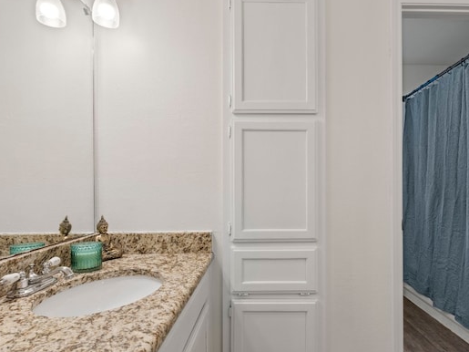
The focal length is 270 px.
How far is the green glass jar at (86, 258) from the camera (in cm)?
106.2
